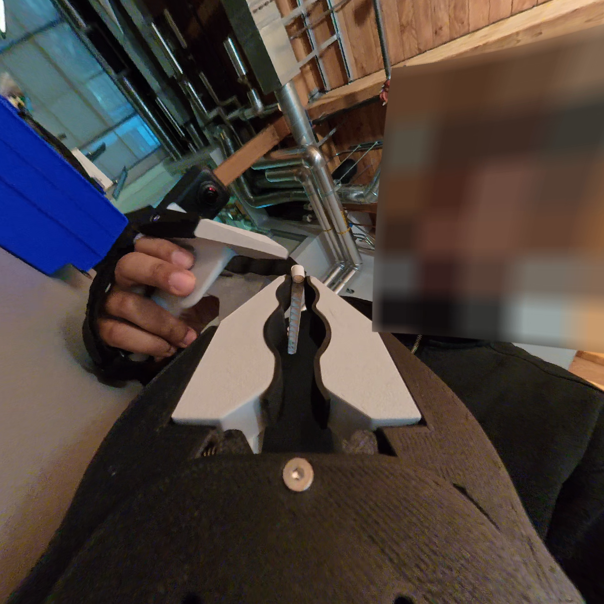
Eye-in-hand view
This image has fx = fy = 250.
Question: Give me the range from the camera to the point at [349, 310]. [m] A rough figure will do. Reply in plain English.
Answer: The point at [349, 310] sits about 0.1 m away.

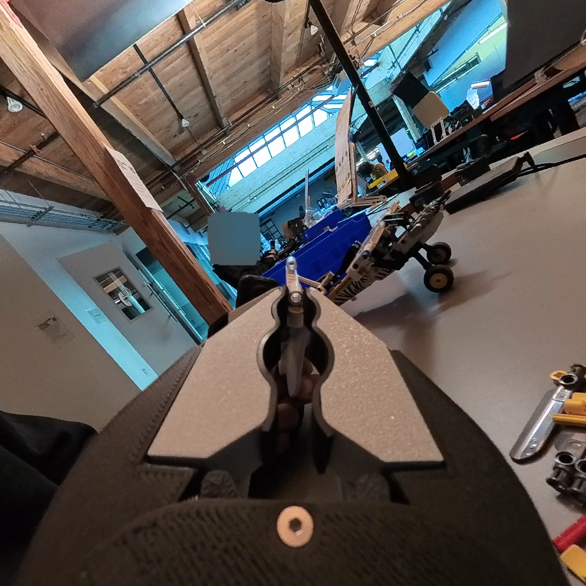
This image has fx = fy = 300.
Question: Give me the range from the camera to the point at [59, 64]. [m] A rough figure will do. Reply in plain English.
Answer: The point at [59, 64] sits about 2.6 m away.

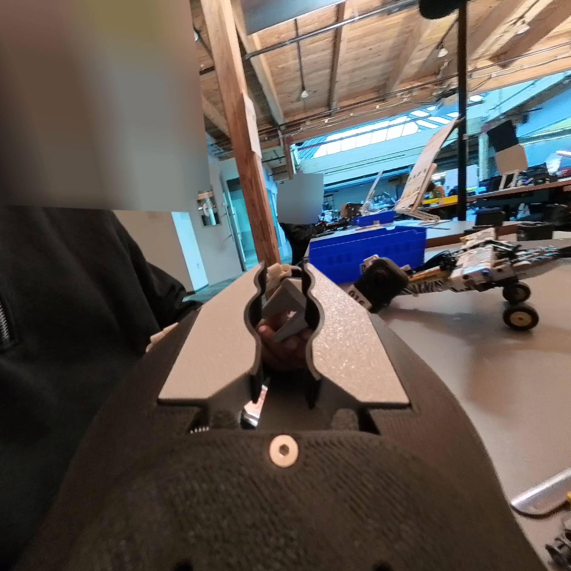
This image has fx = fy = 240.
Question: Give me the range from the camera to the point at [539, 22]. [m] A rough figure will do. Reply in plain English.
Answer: The point at [539, 22] sits about 4.0 m away.

